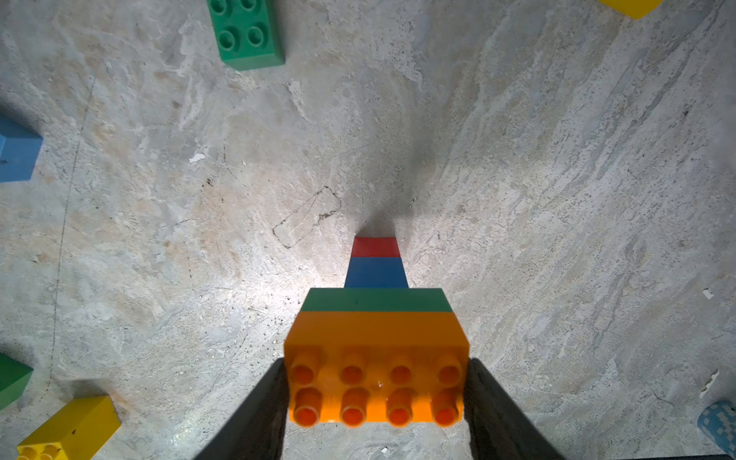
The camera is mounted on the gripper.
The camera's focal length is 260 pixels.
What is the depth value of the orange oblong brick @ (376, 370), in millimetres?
89 millimetres.

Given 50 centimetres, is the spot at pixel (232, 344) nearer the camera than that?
Yes.

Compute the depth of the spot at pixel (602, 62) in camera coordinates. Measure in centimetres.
17.4 centimetres.

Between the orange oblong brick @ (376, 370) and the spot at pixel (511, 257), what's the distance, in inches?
6.4 inches.

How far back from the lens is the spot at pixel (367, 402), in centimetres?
9.1 centimetres.

